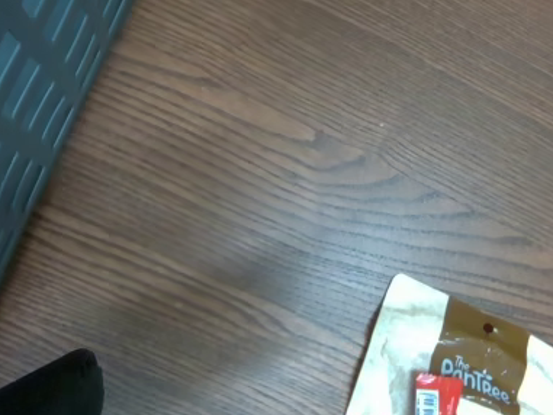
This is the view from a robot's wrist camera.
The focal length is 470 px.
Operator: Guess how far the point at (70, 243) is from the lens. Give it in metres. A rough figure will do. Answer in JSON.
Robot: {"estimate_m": 0.32}
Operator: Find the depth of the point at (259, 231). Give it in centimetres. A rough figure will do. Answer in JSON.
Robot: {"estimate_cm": 33}
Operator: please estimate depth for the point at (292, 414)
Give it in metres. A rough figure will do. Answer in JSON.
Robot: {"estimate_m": 0.32}
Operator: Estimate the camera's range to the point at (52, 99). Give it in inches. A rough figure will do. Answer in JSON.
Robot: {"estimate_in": 11}
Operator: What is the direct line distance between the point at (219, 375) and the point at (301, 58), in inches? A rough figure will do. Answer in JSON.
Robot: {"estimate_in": 9}
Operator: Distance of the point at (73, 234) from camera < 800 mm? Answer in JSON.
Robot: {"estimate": true}
